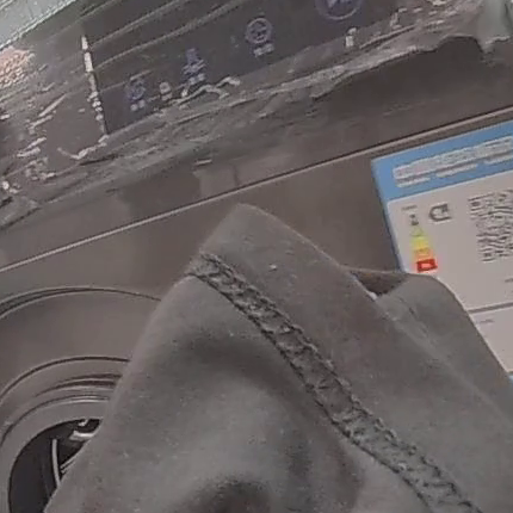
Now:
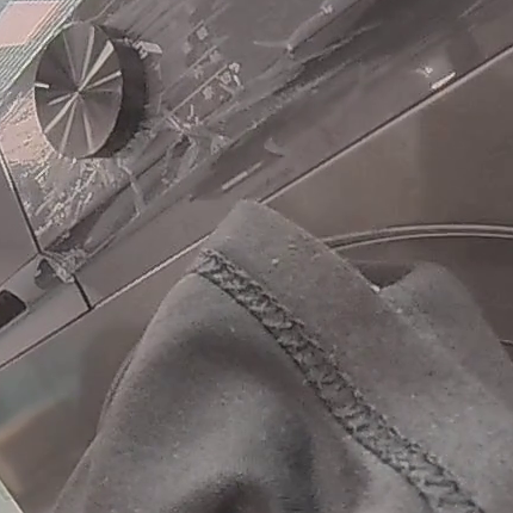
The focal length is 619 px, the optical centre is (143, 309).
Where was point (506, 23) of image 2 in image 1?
[210, 183]
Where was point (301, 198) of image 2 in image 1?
[73, 257]
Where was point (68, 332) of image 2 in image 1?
out of view
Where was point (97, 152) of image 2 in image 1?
out of view
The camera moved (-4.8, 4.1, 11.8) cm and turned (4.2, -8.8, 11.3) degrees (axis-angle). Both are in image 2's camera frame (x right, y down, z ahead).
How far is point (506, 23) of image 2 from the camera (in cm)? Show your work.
Match in image 1: (210, 183)
Lens distortion: too large to triangulate
Estimated depth: about 16.5 cm
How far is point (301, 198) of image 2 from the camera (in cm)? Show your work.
Match in image 1: (73, 257)
Lens distortion: small
Corrected for the turn = (73, 257) rotated by (-4.2, 8.8, -11.3) degrees = (164, 308)
Parallax in x = 164 - 301 = -137 px
Pixels from centre = 164 - 143 = 21 px
Depth = (focal length * move right - pixels from centre * move ahead) / parallax = (619 * (-4.8) - 21 * 11.8) / (-137) = (-2971.2 - 247.8) / (-137) = -3219 / (-137) = 23.5 cm
